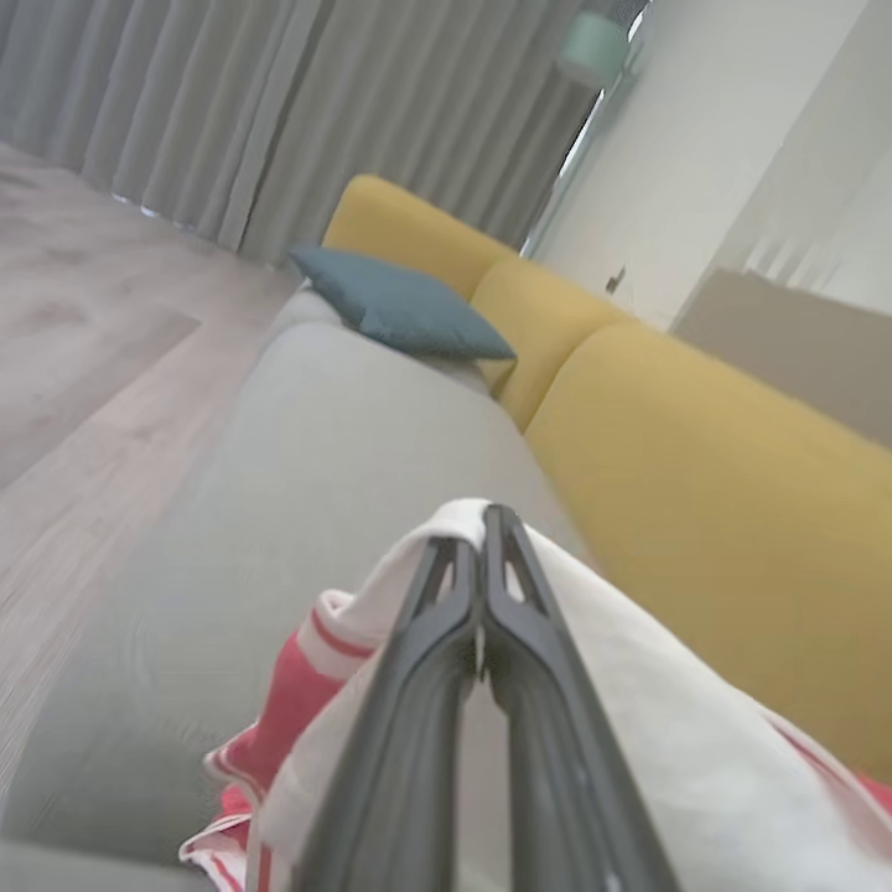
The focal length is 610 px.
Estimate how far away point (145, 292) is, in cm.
199.0
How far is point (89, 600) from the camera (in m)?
0.825
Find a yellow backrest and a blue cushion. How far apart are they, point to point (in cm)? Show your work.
Yellow backrest: at (799, 522), depth ≈ 67.0 cm
Blue cushion: at (400, 304), depth ≈ 145.5 cm
Difference in the image plane ≈ 71.1 cm
Depth difference = 145.5 − 67.0 = 78.5 cm
Distance = √(difference in the image plane² + depth difference²) = √(71.1² + 78.5²) = 105.9 cm
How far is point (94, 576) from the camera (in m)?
0.868
